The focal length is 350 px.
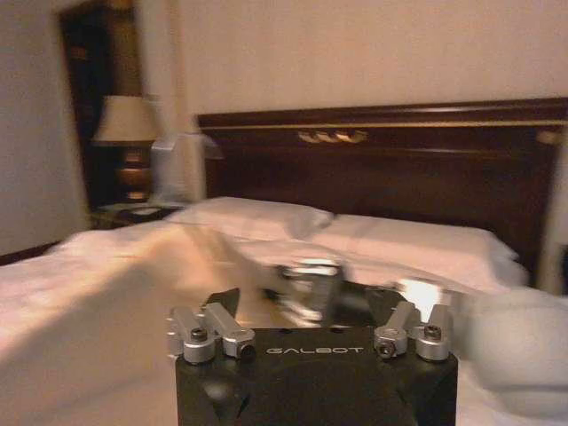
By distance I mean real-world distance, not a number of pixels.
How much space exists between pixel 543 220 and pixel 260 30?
5.578ft

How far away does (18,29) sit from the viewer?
9.550 feet

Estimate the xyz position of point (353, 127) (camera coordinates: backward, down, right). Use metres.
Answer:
(-1.742, -0.449, 0.340)

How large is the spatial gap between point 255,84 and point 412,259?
1.401 metres

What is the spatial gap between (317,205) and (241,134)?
0.648 metres

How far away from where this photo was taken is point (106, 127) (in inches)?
92.18

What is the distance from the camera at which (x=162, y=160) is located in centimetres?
268.7

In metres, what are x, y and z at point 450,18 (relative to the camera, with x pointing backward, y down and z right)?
(-1.467, -0.844, 0.698)

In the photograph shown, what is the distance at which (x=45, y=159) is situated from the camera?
10.477ft

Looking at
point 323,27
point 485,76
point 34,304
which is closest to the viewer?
point 34,304

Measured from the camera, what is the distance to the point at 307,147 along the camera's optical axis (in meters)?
1.912

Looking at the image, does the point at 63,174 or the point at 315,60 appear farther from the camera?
the point at 63,174

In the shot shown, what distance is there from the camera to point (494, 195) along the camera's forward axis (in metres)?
1.467

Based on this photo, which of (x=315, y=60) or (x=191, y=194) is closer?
(x=315, y=60)

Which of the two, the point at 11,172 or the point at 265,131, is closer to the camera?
the point at 265,131

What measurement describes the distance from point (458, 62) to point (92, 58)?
3169 mm

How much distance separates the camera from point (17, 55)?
2.926m

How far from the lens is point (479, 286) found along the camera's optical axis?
1094mm

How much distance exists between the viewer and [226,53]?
2140 mm

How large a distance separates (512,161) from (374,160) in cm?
57.7

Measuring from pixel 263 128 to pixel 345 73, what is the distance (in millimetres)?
555

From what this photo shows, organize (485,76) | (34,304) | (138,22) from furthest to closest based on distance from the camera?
(138,22)
(485,76)
(34,304)

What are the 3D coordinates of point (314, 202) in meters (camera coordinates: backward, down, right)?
(-1.968, -0.083, 0.164)
